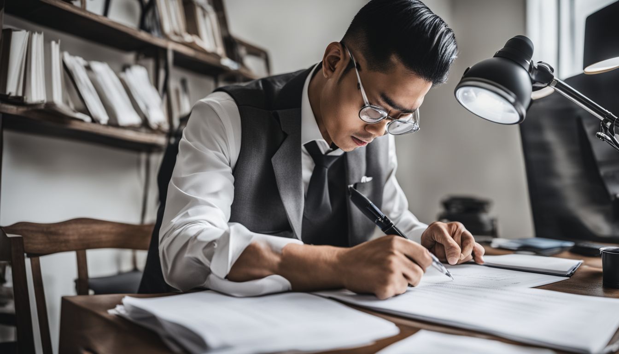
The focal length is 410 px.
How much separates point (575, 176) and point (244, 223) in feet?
3.40

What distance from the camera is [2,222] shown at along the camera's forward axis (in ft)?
5.42

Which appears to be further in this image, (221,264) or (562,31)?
(562,31)

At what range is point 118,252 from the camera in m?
2.07

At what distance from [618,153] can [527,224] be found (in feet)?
8.04

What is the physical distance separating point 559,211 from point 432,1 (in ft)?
10.1

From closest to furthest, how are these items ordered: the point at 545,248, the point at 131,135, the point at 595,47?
the point at 595,47 → the point at 545,248 → the point at 131,135

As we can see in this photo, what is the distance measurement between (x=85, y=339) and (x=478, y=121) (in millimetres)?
3748

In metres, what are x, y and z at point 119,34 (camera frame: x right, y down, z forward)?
(-0.85, -0.64, 1.83)

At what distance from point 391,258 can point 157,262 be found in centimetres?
75

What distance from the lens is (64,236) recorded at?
123 centimetres

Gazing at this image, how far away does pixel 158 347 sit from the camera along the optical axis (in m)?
0.50

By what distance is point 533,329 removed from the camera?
1.76 feet

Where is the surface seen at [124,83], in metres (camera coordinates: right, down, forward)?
(-0.84, -0.42, 1.85)

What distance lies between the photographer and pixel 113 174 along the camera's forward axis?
6.68 feet

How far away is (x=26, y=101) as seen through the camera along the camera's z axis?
1.44 metres

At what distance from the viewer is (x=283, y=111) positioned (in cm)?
120

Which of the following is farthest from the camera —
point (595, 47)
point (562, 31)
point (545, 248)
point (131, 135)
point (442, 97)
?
point (442, 97)

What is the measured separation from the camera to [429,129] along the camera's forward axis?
4.10 meters

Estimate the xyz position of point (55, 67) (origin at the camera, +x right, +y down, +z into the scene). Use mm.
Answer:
(-959, -414, 1548)

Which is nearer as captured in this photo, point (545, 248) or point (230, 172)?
point (230, 172)

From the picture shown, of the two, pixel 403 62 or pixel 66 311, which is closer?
pixel 66 311

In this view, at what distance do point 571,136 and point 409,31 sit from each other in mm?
689
